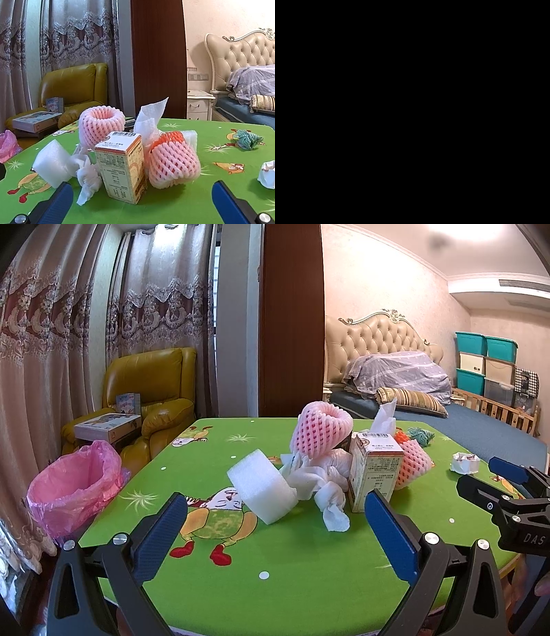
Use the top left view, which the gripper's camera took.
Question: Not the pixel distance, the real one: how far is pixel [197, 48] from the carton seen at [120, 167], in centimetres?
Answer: 201.4 centimetres

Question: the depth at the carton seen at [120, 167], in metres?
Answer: 0.214 metres

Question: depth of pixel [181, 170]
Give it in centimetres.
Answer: 21.7 centimetres

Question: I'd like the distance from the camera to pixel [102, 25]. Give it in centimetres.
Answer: 180.1 centimetres

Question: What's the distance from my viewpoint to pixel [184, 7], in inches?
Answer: 70.6 inches

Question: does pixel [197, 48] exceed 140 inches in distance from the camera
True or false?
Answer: false

